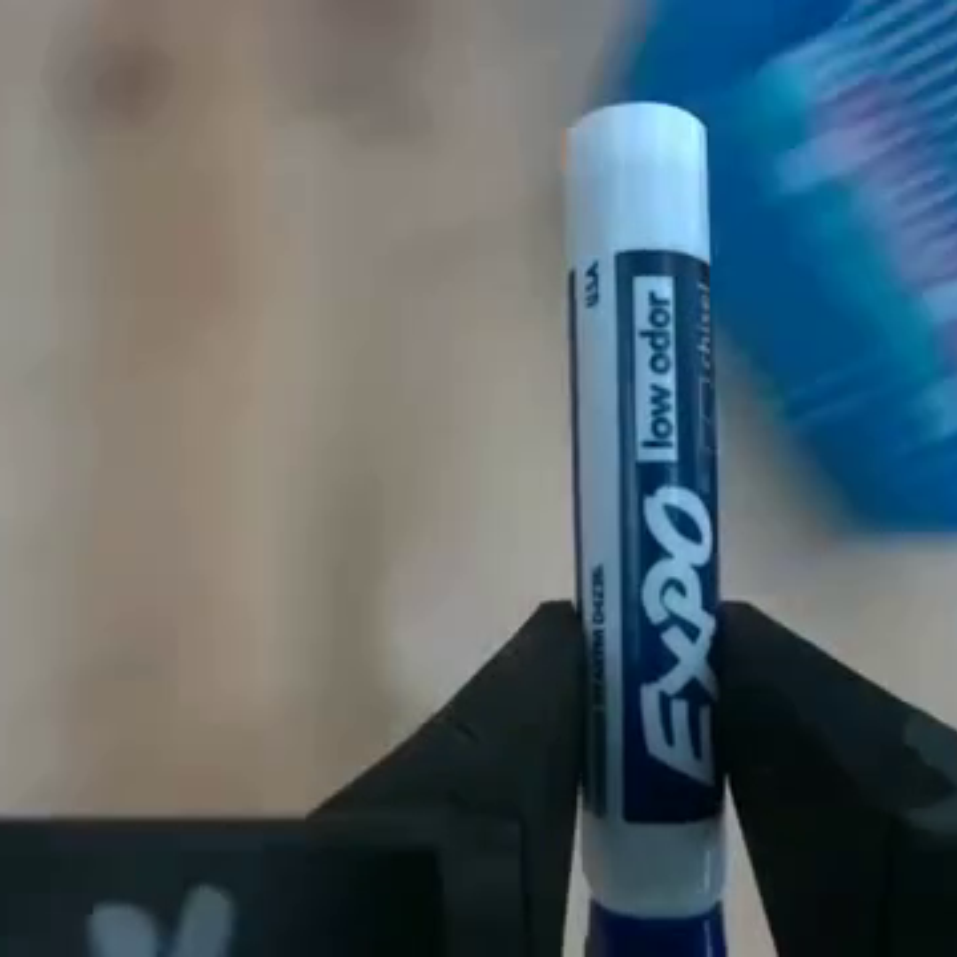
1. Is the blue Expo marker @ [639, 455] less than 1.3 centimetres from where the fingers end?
No
